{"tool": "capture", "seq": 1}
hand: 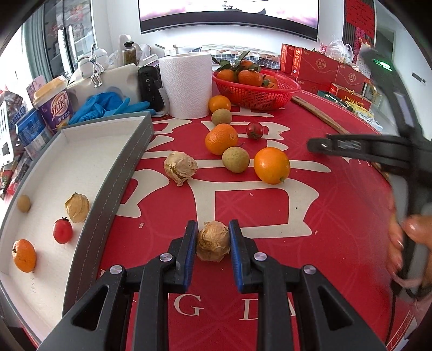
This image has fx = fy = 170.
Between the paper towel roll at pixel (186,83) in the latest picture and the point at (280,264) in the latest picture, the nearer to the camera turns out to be the point at (280,264) in the latest picture.
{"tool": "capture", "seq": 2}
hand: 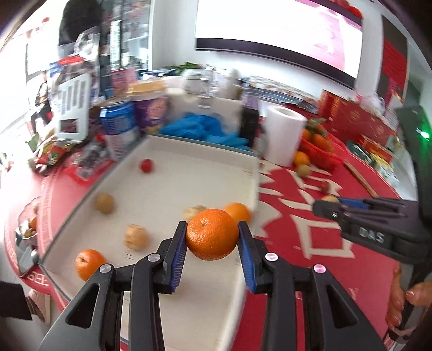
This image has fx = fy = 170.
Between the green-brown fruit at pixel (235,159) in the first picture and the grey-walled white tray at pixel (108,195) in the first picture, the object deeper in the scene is the green-brown fruit.
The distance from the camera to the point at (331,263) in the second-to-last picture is 10.2 centimeters.
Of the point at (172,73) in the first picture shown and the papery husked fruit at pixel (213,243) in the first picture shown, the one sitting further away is the point at (172,73) in the first picture shown.
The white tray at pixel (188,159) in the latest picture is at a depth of 29.0 centimeters.
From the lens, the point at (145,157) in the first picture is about 18.6 centimeters away.
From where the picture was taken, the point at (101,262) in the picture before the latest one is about 10.7 centimeters away.
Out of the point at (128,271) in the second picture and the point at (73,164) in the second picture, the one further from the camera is the point at (73,164) in the second picture.
